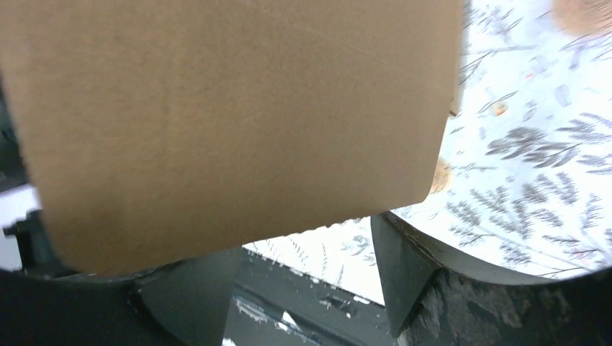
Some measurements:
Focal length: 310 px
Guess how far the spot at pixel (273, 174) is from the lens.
Around 9.8 centimetres.
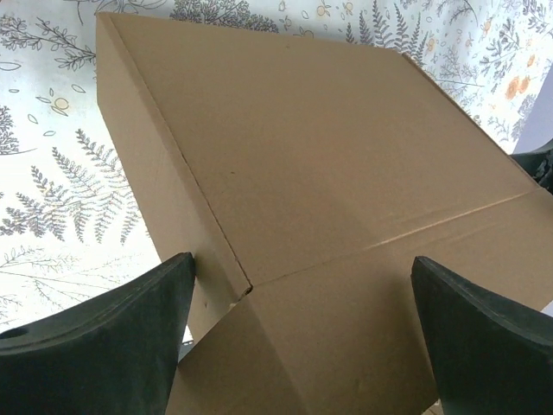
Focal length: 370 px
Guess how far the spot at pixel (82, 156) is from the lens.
Around 27.5 centimetres.
